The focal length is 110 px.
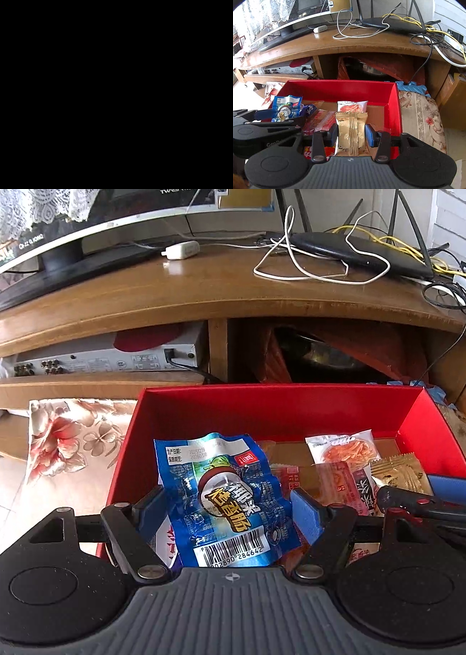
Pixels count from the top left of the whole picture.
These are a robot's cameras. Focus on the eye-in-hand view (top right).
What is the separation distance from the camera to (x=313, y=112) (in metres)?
0.232

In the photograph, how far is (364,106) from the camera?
9.13 inches

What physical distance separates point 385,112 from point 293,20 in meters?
0.555

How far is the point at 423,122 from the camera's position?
210 mm

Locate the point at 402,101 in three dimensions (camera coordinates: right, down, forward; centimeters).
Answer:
(13.1, 0.2, 25.3)

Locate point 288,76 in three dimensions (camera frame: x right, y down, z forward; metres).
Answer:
(-0.206, -0.080, 0.311)

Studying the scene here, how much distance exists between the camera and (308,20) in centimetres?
52.4

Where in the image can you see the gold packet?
(351, 132)

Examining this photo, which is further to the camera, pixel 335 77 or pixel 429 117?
pixel 335 77

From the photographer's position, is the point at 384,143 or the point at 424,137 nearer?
the point at 384,143

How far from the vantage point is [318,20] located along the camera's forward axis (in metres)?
0.523

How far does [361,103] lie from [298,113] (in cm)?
13.3

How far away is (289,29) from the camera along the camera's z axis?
0.480 meters

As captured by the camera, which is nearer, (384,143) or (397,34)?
(384,143)

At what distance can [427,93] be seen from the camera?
27.8 centimetres

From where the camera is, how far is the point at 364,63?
1.076 ft

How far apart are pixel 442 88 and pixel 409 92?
0.598 feet

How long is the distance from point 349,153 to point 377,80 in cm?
30.0
